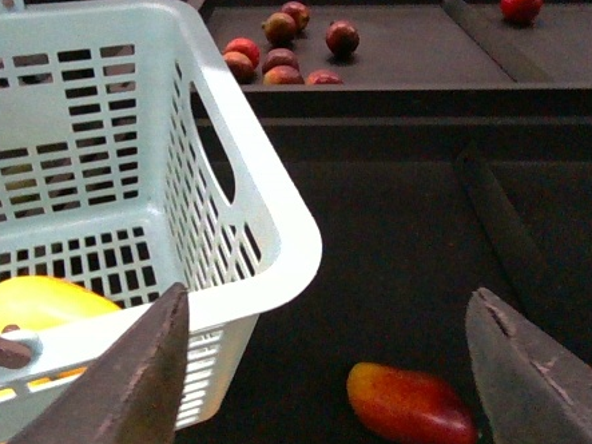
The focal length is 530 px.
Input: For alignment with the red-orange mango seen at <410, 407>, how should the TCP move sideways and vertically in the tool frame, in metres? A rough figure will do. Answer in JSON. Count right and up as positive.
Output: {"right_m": 0.10, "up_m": -0.32}
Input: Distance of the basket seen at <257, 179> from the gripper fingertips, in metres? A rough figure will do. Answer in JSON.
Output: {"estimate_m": 0.16}
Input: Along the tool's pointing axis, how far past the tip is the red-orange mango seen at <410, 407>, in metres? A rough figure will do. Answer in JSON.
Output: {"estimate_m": 0.22}
